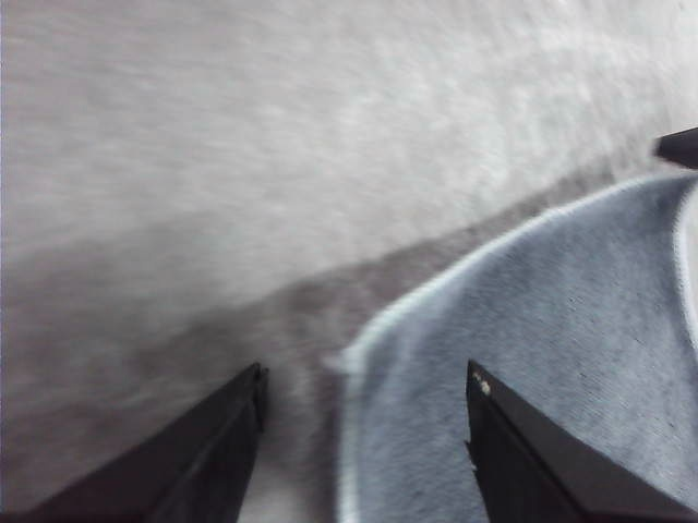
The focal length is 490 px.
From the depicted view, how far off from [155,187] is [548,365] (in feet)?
0.52

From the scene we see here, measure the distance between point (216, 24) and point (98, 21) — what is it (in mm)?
30

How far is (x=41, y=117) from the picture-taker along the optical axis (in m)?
0.11

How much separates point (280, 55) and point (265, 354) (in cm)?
8.6

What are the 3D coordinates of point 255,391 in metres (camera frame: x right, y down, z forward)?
(-0.023, 0.029, 0.108)

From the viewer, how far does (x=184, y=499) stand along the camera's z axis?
7.8 cm

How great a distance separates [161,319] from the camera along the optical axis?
114 millimetres

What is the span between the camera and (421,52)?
183mm

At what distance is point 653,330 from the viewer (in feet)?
0.84

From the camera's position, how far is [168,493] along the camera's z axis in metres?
0.07

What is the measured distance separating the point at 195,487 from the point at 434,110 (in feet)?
0.48

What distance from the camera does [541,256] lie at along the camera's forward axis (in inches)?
8.19

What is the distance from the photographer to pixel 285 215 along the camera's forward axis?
0.14 meters

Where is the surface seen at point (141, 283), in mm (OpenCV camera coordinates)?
(-50, 5, 113)

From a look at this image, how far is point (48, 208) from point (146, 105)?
0.03 m

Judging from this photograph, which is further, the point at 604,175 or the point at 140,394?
the point at 604,175

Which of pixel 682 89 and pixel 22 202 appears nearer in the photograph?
pixel 22 202

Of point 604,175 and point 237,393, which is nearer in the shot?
point 237,393

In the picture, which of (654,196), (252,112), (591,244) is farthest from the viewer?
(654,196)

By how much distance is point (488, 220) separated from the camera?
0.19 m

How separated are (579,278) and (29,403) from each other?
20.6 cm

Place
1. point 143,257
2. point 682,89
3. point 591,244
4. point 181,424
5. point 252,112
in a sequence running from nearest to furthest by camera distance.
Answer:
point 181,424 < point 143,257 < point 252,112 < point 591,244 < point 682,89

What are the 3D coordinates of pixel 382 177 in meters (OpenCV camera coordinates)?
(0.006, -0.027, 0.162)
